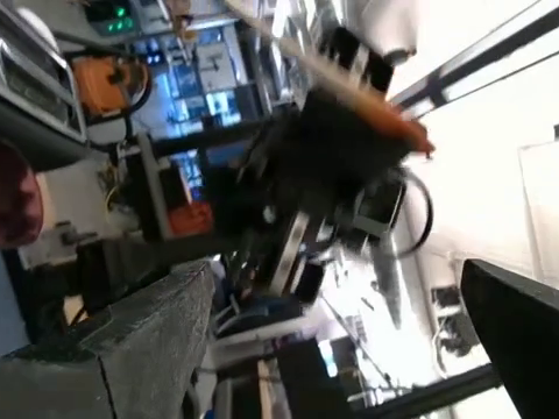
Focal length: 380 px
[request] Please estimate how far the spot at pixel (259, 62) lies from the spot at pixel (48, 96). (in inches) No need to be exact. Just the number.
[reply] 181
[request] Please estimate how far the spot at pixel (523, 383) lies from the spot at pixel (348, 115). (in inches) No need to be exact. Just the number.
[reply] 6
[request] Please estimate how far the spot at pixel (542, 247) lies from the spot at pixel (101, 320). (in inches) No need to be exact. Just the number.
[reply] 113
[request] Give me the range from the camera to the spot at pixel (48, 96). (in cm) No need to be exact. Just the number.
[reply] 38
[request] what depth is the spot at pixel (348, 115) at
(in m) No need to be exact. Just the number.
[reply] 0.19
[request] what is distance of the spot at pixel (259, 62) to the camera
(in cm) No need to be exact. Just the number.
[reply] 465
